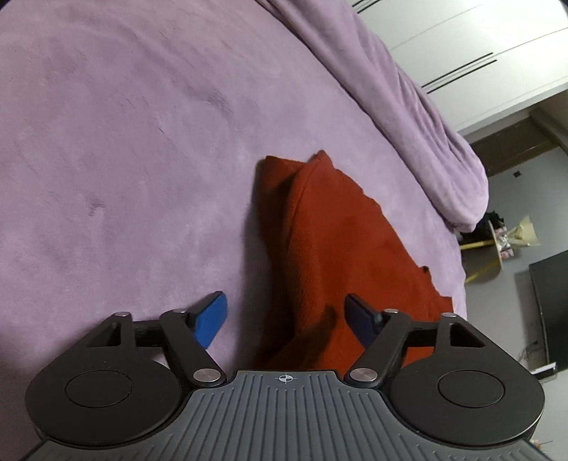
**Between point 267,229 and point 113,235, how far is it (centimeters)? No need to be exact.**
11cm

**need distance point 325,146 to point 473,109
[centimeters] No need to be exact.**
206cm

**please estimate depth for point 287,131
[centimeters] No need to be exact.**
28cm

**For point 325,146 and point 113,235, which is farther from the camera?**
point 325,146

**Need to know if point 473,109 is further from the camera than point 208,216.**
yes

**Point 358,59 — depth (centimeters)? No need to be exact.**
49cm

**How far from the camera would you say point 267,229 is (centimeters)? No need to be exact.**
20cm

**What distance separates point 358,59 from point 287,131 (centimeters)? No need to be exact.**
39cm

